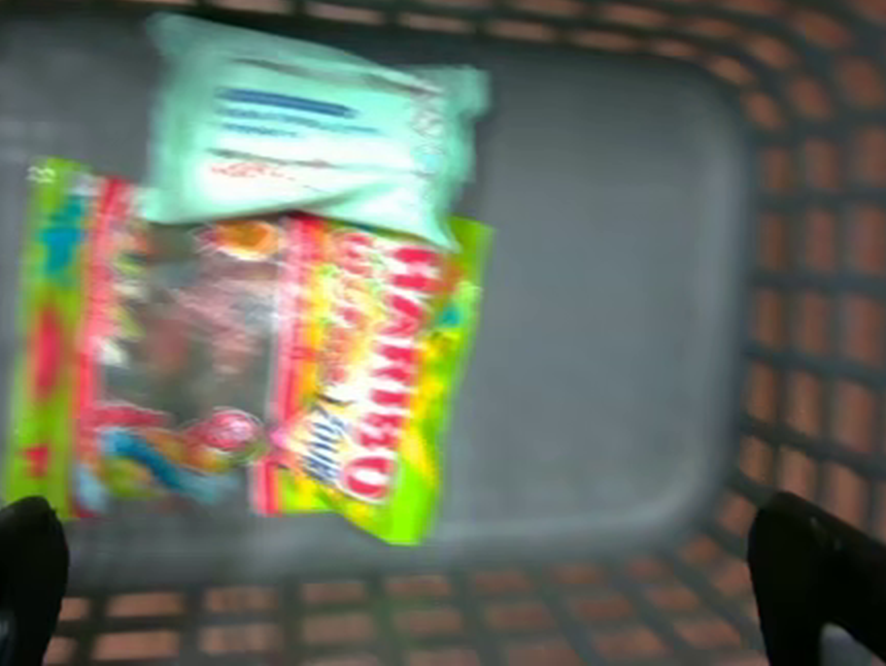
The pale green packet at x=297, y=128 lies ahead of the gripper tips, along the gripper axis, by 17.5 cm.
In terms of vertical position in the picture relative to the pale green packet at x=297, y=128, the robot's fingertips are further down.
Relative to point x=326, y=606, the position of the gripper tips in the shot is higher.
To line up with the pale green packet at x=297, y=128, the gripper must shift left.
